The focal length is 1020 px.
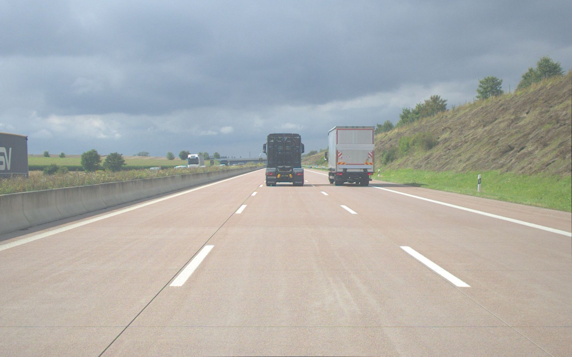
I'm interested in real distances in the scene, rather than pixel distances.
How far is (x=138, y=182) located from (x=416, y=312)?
31643 millimetres

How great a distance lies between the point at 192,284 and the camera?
1264cm

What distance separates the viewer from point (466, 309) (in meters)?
10.5

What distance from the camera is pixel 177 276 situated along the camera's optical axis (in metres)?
13.5

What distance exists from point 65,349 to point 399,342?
110 inches

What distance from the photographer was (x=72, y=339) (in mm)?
8735

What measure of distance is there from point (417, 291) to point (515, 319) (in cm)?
220

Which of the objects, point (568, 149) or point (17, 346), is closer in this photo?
point (17, 346)

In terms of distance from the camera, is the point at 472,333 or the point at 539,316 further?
the point at 539,316

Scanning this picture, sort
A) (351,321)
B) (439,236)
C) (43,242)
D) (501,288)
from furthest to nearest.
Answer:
(439,236) > (43,242) > (501,288) > (351,321)

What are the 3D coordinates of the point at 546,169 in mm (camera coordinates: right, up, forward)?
(14562, 279, 56736)

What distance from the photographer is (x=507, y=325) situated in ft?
31.4

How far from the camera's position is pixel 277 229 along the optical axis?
22.8 metres

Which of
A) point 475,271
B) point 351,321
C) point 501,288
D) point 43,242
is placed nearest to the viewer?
point 351,321

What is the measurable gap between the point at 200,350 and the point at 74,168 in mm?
25677

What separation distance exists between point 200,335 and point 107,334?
31.9 inches

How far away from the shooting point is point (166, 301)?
1108cm

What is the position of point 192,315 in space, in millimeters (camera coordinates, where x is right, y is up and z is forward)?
(-902, -1378, 10037)

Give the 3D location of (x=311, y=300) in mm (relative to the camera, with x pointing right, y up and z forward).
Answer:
(296, -1378, 11234)

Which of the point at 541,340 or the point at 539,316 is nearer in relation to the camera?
the point at 541,340

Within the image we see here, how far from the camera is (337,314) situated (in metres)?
10.2

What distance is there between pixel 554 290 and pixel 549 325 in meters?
2.61

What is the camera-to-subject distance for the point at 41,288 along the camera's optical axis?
12243 mm
